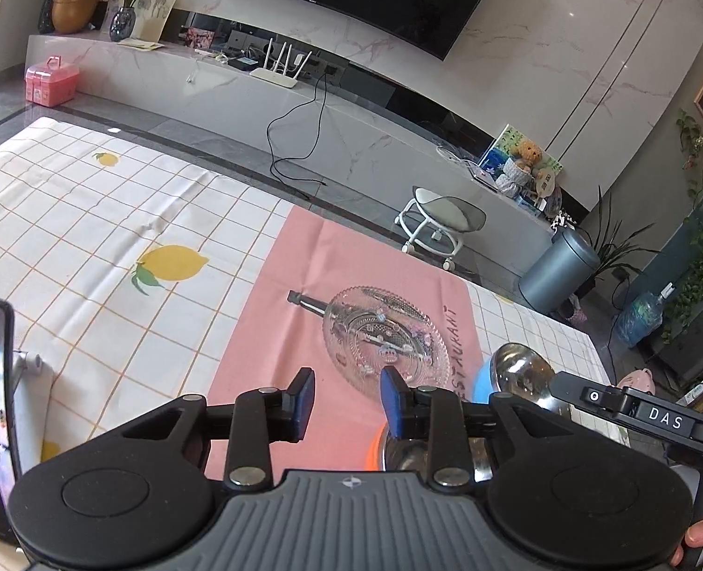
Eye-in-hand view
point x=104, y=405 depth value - 19.0 centimeters
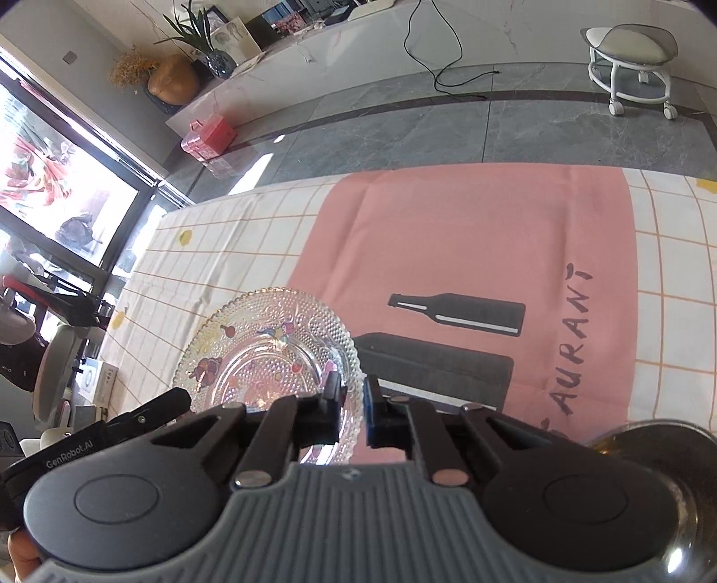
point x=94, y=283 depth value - 173.2 centimeters
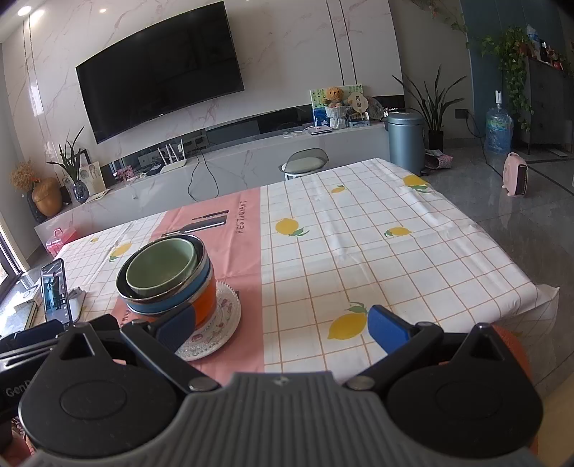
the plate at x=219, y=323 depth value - 32.8 centimeters
